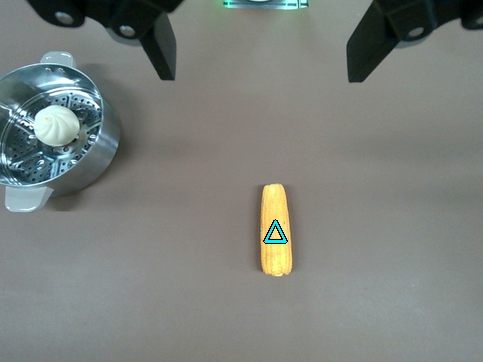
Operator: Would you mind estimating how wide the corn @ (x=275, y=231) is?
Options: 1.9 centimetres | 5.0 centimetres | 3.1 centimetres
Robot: 5.0 centimetres
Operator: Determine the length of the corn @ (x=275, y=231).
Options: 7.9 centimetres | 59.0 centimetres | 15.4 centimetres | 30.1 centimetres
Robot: 15.4 centimetres
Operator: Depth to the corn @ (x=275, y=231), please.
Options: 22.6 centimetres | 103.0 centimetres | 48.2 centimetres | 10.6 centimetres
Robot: 48.2 centimetres
